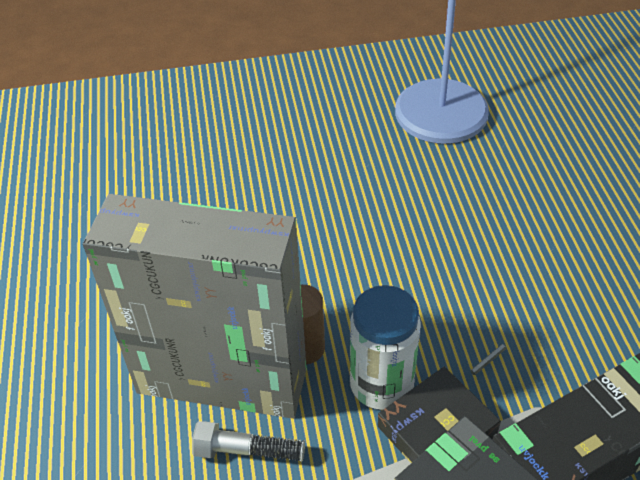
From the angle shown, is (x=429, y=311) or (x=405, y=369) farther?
(x=429, y=311)

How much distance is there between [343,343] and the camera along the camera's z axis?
855mm

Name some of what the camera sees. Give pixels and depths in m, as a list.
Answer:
- jar (383, 345): 0.723 m

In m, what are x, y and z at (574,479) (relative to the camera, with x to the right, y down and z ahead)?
(0.206, 0.194, 0.668)

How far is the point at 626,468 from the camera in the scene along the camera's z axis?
72.2cm

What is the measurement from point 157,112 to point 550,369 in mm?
611

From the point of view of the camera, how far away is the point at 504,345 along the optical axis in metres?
0.841

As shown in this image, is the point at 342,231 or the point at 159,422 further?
the point at 342,231

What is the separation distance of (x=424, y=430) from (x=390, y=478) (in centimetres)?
5.4

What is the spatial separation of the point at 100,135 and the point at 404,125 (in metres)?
0.397

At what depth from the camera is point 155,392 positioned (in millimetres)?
812

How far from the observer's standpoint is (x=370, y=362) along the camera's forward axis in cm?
74.1

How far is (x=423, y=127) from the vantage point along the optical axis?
41.35 inches

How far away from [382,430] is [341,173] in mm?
359

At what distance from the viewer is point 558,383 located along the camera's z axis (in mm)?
817

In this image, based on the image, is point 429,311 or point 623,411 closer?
point 623,411

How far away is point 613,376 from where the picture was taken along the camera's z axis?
2.399 ft

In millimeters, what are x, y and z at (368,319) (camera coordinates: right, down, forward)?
(42, 69, 722)
